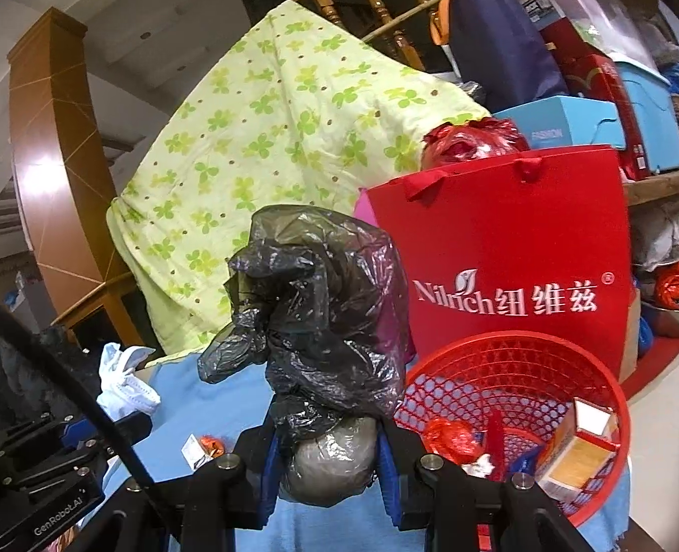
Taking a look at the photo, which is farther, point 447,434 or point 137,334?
point 137,334

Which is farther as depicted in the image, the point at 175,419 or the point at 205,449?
the point at 175,419

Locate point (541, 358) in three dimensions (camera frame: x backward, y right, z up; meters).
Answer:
(-0.285, 0.229, -0.084)

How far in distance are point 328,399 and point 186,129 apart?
138.0cm

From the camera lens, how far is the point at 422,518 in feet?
0.186

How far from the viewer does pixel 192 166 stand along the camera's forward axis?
112.3 cm

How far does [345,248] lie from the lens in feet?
0.330

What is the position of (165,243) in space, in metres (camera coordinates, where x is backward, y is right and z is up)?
(-1.130, -0.709, 0.154)

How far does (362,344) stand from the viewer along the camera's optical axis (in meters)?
0.099

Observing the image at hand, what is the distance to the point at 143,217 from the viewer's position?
3.690 ft

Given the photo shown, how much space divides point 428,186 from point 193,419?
71.7 centimetres

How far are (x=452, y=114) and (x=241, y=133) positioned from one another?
0.841 m

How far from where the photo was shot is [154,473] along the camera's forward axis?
0.464m

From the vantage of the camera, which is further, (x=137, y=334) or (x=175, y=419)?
(x=137, y=334)

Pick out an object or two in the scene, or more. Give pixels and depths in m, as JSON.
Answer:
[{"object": "black bag", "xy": [321, 319], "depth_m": 0.093}]

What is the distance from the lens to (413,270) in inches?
16.52

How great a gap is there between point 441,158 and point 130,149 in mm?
4517

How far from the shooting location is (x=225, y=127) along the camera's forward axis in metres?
1.107
